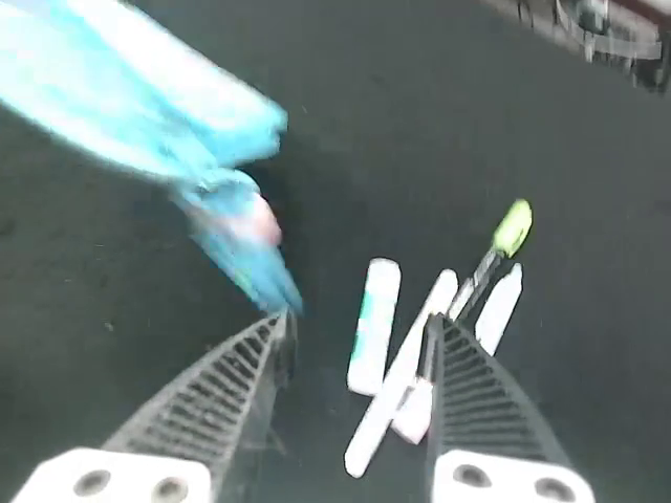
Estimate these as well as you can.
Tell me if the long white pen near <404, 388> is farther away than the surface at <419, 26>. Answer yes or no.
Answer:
No.
